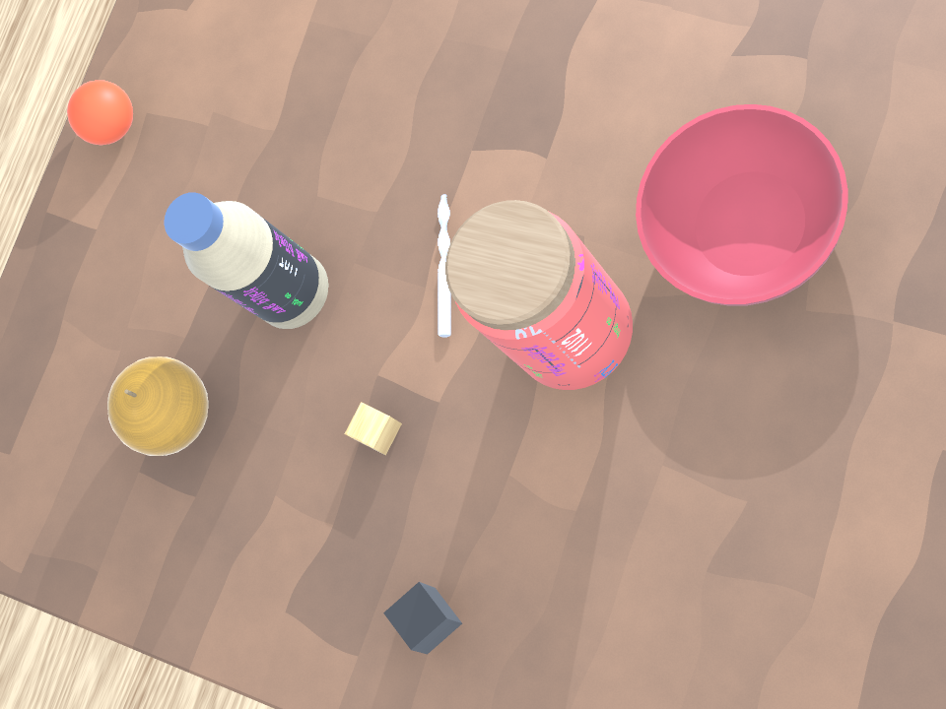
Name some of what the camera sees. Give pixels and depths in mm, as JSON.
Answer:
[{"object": "bowl", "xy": [742, 205], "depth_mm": 938}]

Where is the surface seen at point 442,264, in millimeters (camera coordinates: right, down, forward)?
(-18, -55, 987)

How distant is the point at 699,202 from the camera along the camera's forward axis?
946 mm

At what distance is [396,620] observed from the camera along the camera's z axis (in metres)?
0.915

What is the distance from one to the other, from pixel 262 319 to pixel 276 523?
5.04 inches

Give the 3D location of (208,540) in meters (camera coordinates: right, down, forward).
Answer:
(-0.162, 0.114, 0.996)

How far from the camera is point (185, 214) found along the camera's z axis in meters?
0.899

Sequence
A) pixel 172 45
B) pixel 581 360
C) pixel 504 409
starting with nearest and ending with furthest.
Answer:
1. pixel 581 360
2. pixel 504 409
3. pixel 172 45

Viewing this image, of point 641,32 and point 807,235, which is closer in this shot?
point 807,235

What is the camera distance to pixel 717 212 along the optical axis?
3.091 feet

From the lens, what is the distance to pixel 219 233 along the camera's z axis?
90.3 centimetres

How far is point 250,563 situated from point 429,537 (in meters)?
0.115

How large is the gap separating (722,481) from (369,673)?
0.763ft

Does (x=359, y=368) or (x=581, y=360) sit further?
(x=359, y=368)

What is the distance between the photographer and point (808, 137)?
0.909 meters

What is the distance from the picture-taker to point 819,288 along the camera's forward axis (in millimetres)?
915

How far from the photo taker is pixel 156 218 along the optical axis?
1.070 metres

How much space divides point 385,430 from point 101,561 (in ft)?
0.681
